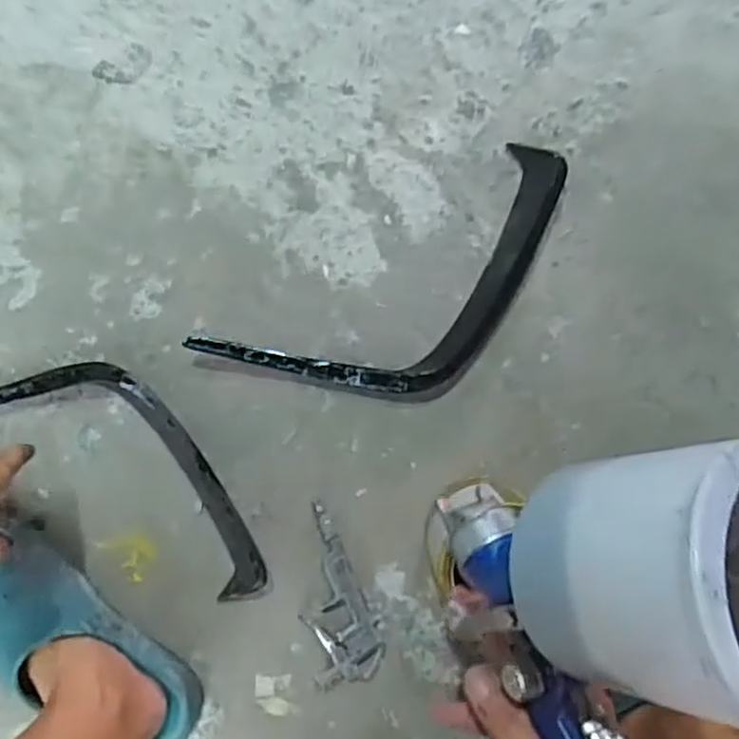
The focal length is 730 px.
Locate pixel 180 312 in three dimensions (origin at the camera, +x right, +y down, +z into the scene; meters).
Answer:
(-0.175, -0.053, 0.672)

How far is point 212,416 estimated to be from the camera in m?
0.674

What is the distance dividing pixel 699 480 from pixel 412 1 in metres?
0.597

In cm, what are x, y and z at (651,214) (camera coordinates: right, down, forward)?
(25.9, -14.3, 67.1)

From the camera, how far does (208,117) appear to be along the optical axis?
0.663 m

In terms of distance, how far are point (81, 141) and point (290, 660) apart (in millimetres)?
510

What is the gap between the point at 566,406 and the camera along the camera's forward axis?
0.672 meters

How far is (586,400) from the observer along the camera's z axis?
2.203 feet

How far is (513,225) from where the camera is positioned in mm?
658

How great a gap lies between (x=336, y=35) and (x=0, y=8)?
0.306 meters

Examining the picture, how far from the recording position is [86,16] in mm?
660

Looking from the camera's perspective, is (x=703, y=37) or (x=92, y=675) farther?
(x=703, y=37)

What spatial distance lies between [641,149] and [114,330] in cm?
51.1

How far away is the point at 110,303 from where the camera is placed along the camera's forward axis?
66.8 centimetres

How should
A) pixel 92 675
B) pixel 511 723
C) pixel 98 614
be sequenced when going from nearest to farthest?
pixel 511 723 → pixel 92 675 → pixel 98 614

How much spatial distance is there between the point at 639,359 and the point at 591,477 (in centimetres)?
44.5

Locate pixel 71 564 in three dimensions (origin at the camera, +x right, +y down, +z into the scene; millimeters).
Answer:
(-273, 179, 667)

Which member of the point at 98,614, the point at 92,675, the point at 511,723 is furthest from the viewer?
the point at 98,614

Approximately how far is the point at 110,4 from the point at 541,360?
1.669 ft

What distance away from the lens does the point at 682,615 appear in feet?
0.670

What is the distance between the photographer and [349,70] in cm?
67.0

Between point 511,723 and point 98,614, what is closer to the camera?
point 511,723

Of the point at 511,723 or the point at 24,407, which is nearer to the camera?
the point at 511,723
